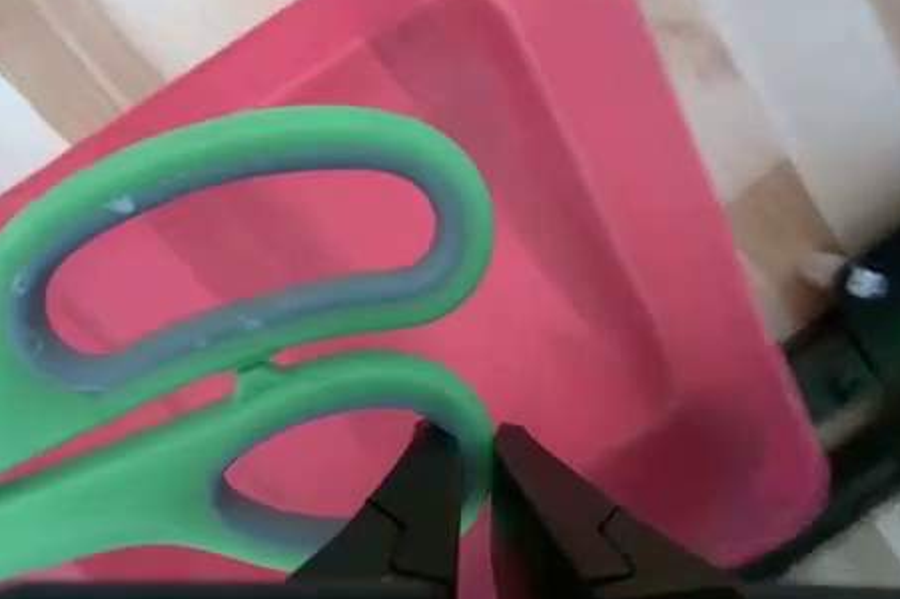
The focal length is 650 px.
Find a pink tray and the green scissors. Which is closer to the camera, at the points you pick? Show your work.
Pink tray: pixel (605, 340), depth ~ 23.7 cm
Green scissors: pixel (34, 390), depth ~ 8.9 cm
Comparison: 8.9 < 23.7
Answer: green scissors
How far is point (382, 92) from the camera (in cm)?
20.5
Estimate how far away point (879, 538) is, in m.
0.26
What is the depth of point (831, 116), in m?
0.22
